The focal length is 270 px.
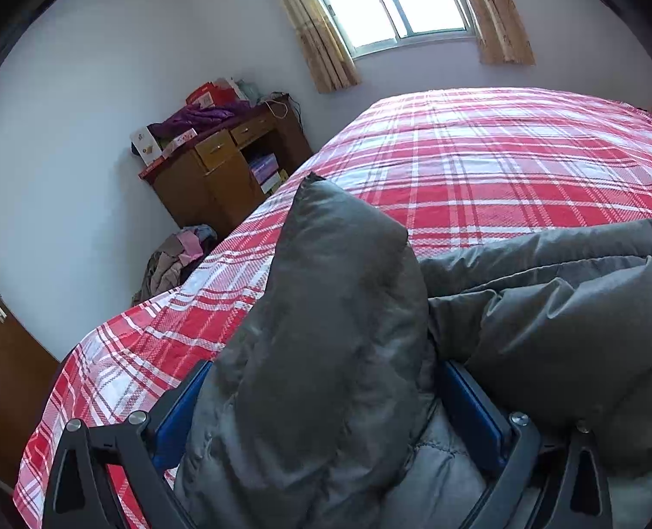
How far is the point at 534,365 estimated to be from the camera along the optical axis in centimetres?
5.9

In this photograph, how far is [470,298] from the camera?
0.09 metres

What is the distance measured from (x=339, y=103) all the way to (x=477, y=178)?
6.234 feet

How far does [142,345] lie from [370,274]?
0.28 meters

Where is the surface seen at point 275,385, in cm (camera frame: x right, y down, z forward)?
(-1.3, 3.1, 6.3)

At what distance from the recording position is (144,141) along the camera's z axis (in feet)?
3.87

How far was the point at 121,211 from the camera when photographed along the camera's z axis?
1.23m

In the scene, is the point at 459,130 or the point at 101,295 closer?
the point at 459,130

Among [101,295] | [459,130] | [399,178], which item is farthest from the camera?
[101,295]

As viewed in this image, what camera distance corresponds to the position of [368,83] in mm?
1572

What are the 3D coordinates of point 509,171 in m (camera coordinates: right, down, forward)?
(0.194, -0.103, 0.221)

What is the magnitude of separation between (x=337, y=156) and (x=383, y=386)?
16.99 inches

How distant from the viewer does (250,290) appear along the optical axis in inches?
8.64

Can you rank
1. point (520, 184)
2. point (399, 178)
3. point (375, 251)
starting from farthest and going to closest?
point (399, 178)
point (520, 184)
point (375, 251)

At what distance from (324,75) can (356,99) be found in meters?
0.30

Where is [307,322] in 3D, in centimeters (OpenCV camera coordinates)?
(-0.5, 1.5, 6.9)

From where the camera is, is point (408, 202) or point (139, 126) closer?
point (408, 202)

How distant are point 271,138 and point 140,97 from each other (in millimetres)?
1058

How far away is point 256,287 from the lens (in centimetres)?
21.9

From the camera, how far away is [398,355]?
0.07m

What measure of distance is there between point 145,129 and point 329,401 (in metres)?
1.74

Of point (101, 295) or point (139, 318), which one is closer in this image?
point (139, 318)

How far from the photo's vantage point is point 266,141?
69.44 inches
